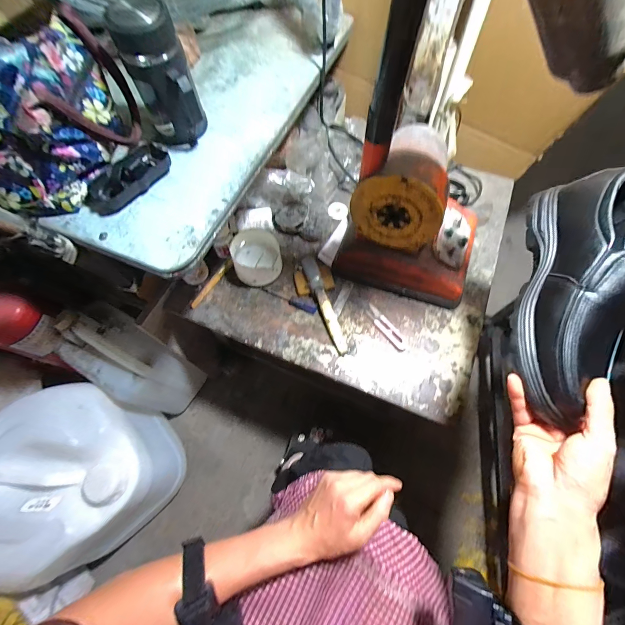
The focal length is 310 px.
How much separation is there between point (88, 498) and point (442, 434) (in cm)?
79.1

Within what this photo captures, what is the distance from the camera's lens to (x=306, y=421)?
912mm

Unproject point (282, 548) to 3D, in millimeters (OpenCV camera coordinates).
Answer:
(-32, 252, 328)

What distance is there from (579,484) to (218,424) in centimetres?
77.4

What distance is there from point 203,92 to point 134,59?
0.145 meters

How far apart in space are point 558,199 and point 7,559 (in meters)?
0.931

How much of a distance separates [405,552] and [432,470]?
0.533 metres

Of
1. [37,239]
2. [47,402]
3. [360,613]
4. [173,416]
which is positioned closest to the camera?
[360,613]

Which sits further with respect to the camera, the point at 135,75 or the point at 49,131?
the point at 135,75

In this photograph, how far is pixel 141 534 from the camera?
0.749 m

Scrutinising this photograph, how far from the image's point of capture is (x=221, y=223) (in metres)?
0.424

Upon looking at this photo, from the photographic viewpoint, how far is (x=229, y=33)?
1.993ft

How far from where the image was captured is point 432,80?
1.837ft

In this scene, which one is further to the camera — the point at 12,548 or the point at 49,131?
the point at 12,548

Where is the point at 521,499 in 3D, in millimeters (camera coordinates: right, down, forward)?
(181, 162, 266)

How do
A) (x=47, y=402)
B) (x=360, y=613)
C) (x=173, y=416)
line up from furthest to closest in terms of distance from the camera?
(x=173, y=416)
(x=47, y=402)
(x=360, y=613)

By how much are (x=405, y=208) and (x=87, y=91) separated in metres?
0.444

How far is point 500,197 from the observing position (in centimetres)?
66.4

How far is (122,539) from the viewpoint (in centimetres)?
69.9

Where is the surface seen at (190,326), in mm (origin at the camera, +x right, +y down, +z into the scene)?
(-261, 30, 656)

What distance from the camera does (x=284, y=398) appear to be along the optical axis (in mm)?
917

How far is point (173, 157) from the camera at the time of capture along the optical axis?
456 mm

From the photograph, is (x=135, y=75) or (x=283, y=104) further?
(x=283, y=104)
